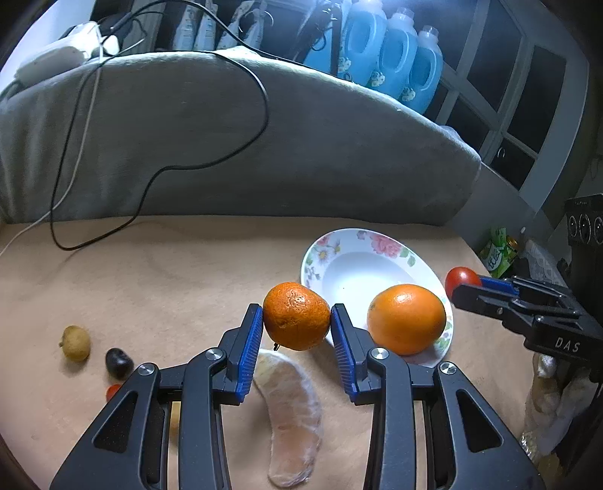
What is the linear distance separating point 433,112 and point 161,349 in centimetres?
156.9

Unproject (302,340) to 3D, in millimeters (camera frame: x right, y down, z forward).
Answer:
(3, 45, 112)

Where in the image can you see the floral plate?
[339,241]

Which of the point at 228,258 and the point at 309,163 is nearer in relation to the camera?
the point at 228,258

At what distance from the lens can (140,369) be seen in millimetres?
62

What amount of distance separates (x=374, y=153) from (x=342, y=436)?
0.309 meters

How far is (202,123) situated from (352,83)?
0.558 feet

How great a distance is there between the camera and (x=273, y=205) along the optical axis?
0.293 metres

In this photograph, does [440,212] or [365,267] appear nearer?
[365,267]

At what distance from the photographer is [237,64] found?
0.505 ft

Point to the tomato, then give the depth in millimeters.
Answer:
(462, 281), 137 millimeters

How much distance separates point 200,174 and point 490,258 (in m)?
0.822

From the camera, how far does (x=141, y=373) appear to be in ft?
0.197

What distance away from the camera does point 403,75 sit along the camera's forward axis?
0.389m

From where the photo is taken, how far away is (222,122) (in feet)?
0.645

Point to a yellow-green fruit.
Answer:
(75,342)

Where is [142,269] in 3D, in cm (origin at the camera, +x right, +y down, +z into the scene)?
(-15.1, 1.9, 19.0)

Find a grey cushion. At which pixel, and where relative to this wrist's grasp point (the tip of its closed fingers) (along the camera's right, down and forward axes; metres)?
(264,151), offset (-0.035, -0.142, 0.103)

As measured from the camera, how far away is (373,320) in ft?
0.603

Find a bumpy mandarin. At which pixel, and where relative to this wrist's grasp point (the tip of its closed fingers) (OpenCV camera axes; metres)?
(296, 316), offset (0.000, -0.003, -0.019)

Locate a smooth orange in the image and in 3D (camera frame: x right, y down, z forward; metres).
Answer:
(406, 319), at (0.087, 0.054, 0.164)

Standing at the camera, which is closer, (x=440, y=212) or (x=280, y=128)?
(x=280, y=128)

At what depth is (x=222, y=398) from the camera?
0.215 feet
